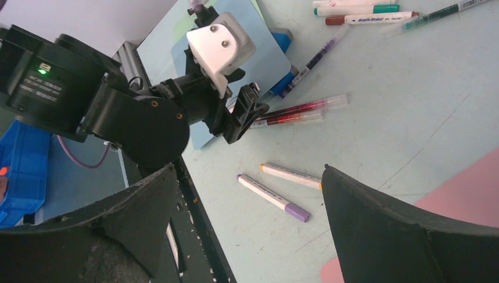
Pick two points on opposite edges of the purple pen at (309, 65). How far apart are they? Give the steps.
Real size ≈ 14.2 cm
Endpoints: (281, 97), (348, 24)
Apparent size = √((348 − 281)² + (97 − 24)²) = 99 px
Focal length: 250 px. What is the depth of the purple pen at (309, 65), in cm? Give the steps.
Distance from the camera = focal length × real size / apparent size = 250 × 14.2 / 99 = 35.9 cm
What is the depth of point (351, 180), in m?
0.116
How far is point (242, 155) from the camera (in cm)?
40.2
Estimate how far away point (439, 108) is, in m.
0.279
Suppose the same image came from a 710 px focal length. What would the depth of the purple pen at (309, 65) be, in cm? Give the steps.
Distance from the camera = focal length × real size / apparent size = 710 × 14.2 / 99 = 101.8 cm
